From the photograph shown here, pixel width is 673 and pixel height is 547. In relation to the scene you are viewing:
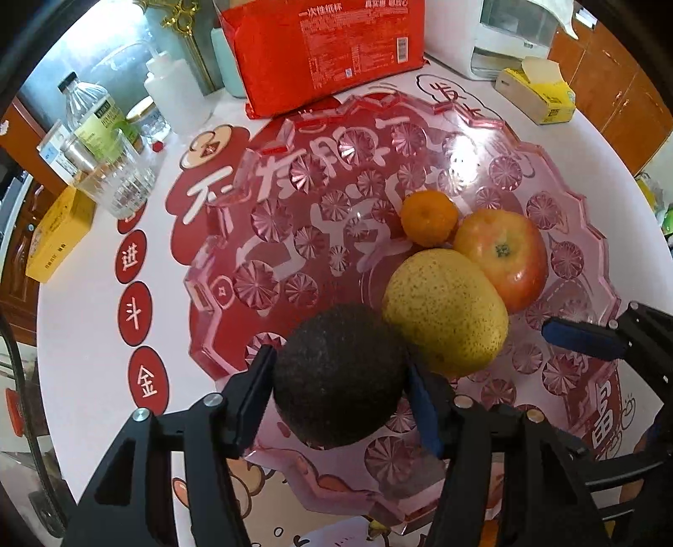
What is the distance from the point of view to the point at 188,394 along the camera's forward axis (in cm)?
16.8

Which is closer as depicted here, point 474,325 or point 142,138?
point 474,325

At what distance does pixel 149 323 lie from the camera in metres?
0.19

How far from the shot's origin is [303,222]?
0.18 meters

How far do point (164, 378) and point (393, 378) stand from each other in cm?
18.9

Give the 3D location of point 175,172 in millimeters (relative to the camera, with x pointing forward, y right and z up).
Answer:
(244, -190, 134)

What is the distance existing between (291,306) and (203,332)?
0.06 metres

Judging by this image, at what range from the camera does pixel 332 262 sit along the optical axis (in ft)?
0.62

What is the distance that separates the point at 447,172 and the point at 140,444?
0.795ft

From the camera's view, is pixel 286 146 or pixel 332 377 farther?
pixel 286 146

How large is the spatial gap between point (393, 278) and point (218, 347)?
0.10m

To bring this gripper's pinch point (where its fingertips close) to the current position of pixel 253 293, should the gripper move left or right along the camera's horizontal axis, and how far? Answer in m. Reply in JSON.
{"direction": "left", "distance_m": 0.046}

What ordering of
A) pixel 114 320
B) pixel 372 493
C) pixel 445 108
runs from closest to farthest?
pixel 372 493 → pixel 445 108 → pixel 114 320

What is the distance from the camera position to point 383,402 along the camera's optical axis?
0.282ft

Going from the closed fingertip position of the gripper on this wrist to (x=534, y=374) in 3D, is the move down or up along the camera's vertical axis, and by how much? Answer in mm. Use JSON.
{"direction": "down", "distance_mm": 24}

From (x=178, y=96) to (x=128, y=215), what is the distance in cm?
16.2

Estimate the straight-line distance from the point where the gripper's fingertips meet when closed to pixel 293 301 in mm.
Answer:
46

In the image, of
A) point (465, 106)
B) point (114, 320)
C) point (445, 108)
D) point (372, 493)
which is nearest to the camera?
point (372, 493)

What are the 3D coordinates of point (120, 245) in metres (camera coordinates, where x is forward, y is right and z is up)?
(0.220, -0.249, 0.047)

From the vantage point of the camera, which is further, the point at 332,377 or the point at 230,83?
the point at 230,83

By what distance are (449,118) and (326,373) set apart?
20.0 cm

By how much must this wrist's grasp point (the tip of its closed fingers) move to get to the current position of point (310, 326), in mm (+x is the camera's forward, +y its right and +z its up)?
(-36, -9, 20)

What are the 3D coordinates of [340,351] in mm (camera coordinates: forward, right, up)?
(86, 2, -22)

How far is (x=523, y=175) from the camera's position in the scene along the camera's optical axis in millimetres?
152

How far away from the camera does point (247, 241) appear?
0.14 m

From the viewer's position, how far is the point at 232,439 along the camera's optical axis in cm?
6.1

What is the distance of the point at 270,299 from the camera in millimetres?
147
